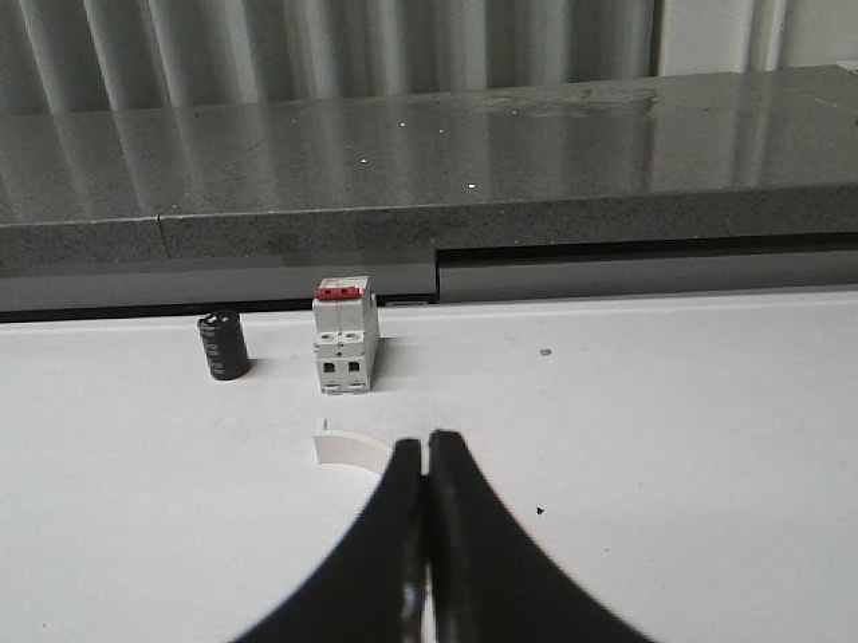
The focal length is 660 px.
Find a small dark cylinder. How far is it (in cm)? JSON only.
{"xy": [221, 334], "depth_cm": 48.0}
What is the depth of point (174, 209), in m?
0.567
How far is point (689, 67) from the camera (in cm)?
101.0
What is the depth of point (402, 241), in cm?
54.6
